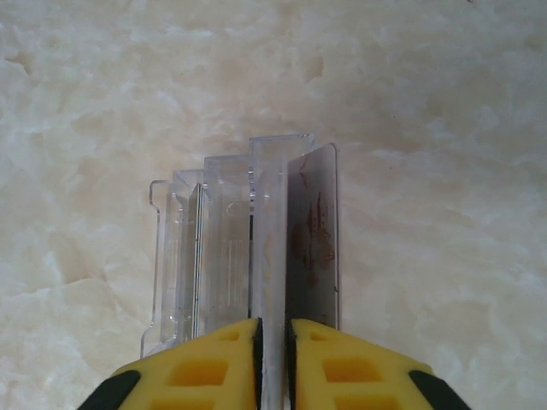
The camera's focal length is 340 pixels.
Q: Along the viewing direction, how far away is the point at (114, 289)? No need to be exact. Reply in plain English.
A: The point at (114, 289) sits 0.22 m from the camera.
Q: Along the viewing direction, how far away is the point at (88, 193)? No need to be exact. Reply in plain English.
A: The point at (88, 193) sits 0.23 m from the camera.
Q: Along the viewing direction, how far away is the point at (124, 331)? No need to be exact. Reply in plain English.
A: The point at (124, 331) sits 0.22 m from the camera.
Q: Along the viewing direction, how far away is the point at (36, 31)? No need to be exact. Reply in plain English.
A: The point at (36, 31) sits 0.26 m from the camera.
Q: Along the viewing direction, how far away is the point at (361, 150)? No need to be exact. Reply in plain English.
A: The point at (361, 150) sits 0.21 m from the camera.
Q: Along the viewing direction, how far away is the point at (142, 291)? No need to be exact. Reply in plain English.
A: The point at (142, 291) sits 0.22 m from the camera.
